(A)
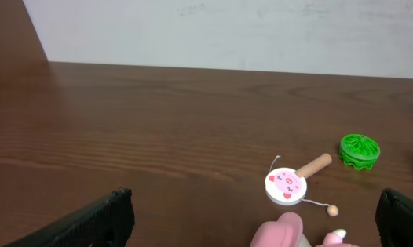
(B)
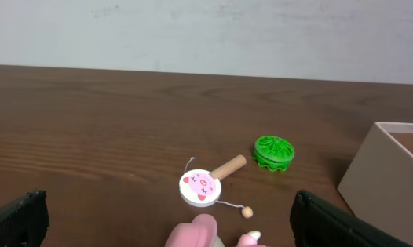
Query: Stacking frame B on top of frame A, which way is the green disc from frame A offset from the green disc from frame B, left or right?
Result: right
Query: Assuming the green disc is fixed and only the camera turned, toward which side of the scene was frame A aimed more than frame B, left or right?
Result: left
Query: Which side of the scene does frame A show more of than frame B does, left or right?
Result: left
